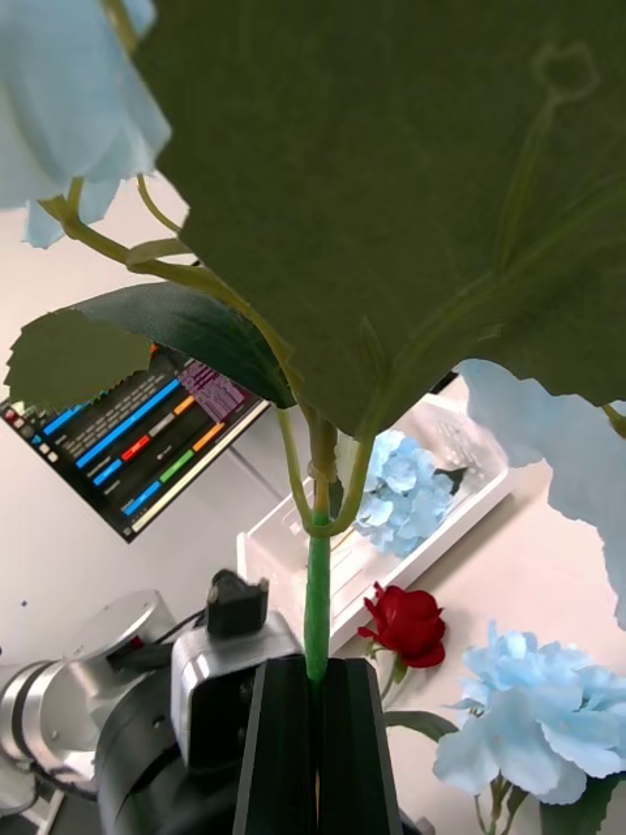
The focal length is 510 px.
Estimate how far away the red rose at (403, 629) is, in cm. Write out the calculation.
Actual size ≈ 6.1 cm
Edges: (399, 655), (410, 592)
Apparent size = √((410 - 399)² + (655 - 592)²) = 64 px
Depth = focal length × actual size / apparent size = 510 × 6.1 / 64 = 48.6 cm
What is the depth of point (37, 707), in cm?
30.3
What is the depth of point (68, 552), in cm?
224.3
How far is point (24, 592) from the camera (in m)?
2.203
